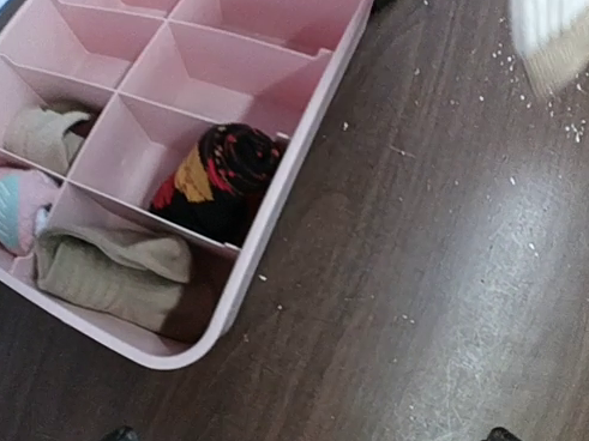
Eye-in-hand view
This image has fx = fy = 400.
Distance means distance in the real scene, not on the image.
1. What's the length of the vector from the spot at 449,342 to the spot at 271,189? Tell me briefly.
Just about 156 millimetres.
2. In this picture, how far from the camera is the spot at 480,19? Answer in a sentence.
It's about 317 millimetres away.
3. Find the distance between the spot at 480,19 and the spot at 0,310. Tell me briefly.
approx 475 millimetres
4. The spot at 449,342 and the spot at 271,189: which is further from the camera? Tell me briefly.
the spot at 449,342
5. What distance separates the spot at 546,340 from the camera? Answer in a sentence.
It's roughly 239 millimetres from the lens.
6. Give me the range from the camera to the spot at 0,310. Tell me briefly.
Somewhere near 248 millimetres.
7. is the spot at 330,261 behind the spot at 162,331 depth-wise
(yes/no)
yes
